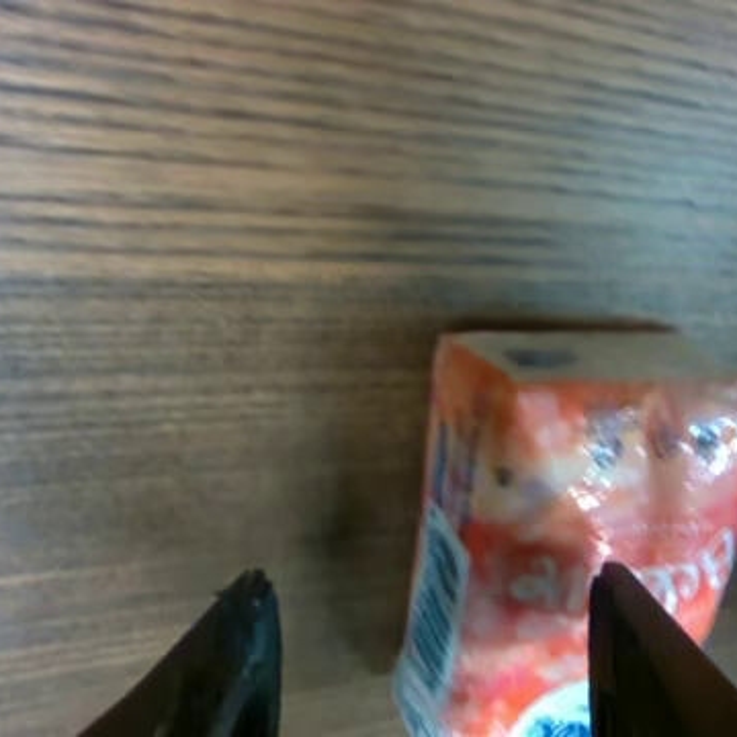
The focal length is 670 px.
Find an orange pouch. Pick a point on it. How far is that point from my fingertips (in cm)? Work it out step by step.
Where the fingertips would meet: at (448, 605), depth ~ 9.5 cm
Orange pouch: at (600, 449), depth ~ 9.2 cm
Forward = object depth - fingertip depth = 9.2 - 9.5 = -0.3 cm
Right of the fingertips ~ 2.1 cm
Down from the fingertips ~ -2.3 cm
Straight-line distance = sqrt(forward**2 + right**2 + down**2) = sqrt((-0.3)**2 + 2.1**2 + (-2.3)**2) = 3.1 cm
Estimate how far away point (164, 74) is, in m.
0.08
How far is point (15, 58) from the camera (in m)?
0.08
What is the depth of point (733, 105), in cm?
11.3
